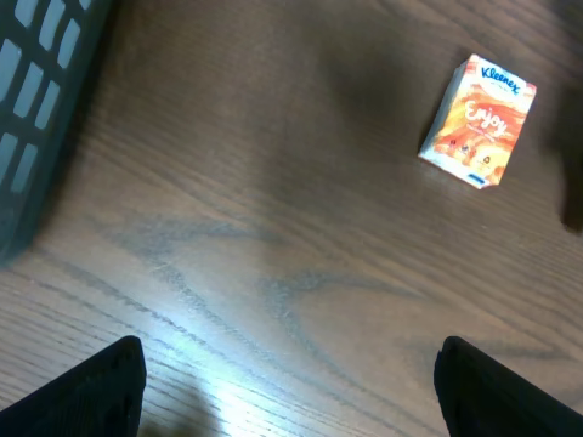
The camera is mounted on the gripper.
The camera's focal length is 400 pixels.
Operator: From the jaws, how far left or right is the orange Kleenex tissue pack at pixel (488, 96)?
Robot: 129 mm to the right.
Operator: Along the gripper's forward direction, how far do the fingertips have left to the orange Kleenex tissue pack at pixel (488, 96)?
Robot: Roughly 191 mm.
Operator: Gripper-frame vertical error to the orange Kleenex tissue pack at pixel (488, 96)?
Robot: 32 mm up.
